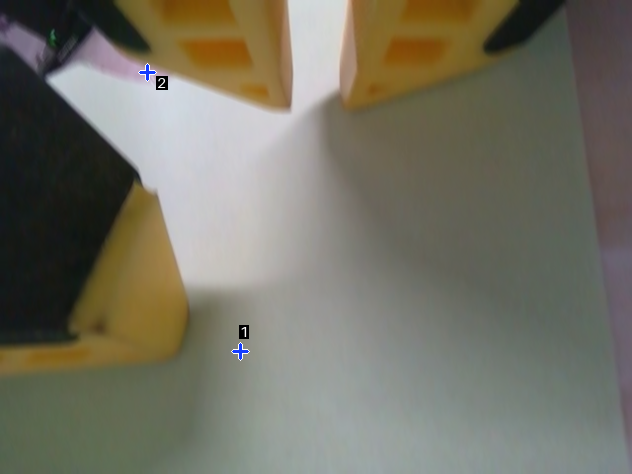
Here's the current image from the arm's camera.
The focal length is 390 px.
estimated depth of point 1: 3.5 inches
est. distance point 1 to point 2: 6.5 inches
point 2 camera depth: 7.6 inches
